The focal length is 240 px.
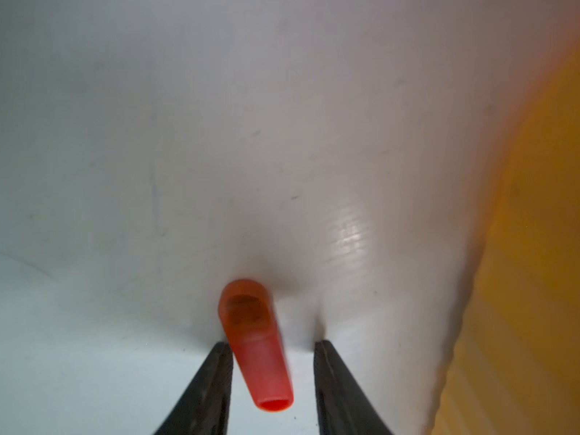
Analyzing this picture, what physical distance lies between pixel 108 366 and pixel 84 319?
0.025 m

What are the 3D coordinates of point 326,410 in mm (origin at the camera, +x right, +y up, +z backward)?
(12, -59, -81)

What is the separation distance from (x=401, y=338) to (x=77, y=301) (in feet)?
0.396

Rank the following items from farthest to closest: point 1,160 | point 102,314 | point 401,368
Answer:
point 401,368 > point 102,314 > point 1,160

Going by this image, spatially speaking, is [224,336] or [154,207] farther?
[224,336]

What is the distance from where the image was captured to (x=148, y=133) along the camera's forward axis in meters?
0.059

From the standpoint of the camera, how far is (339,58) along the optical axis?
0.178 feet

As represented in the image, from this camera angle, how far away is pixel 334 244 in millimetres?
78

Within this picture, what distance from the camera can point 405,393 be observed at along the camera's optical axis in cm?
11.7

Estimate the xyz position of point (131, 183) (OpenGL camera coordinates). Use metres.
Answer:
(-0.044, 0.009, -0.064)

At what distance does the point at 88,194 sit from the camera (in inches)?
2.55

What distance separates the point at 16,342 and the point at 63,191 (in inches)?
2.79

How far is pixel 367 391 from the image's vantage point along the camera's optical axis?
0.375 ft

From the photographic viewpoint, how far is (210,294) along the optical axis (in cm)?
8.4

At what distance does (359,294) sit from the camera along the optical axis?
8.7 centimetres

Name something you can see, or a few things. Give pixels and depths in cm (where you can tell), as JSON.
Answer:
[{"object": "drive", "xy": [254, 346], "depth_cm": 8.5}, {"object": "box wall", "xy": [552, 226]}]

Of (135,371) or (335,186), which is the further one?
(135,371)
